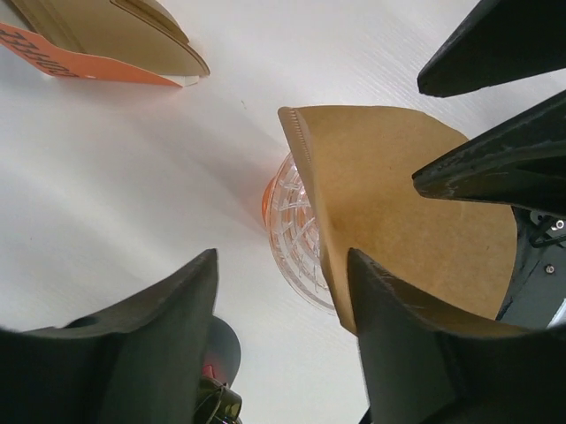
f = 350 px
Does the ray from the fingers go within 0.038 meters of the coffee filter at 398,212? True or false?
False
